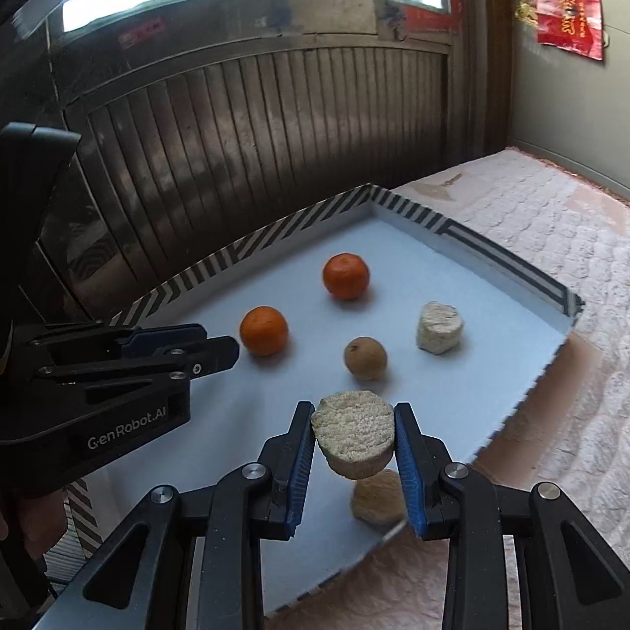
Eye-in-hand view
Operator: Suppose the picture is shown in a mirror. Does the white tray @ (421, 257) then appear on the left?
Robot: Yes.
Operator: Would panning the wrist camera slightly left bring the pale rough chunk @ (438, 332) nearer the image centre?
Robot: No.
